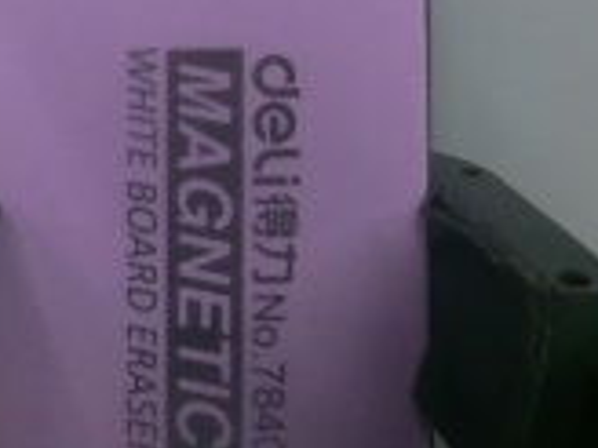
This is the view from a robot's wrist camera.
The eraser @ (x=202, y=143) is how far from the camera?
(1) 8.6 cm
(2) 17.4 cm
1
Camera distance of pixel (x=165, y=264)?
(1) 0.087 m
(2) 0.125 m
1
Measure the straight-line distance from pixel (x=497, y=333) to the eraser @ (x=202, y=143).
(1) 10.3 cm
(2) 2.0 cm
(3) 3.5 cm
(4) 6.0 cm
3
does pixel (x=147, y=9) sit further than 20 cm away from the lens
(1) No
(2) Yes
1
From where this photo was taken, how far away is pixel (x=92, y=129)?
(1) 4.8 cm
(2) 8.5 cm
2
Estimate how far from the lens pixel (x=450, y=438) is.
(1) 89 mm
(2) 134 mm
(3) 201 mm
1
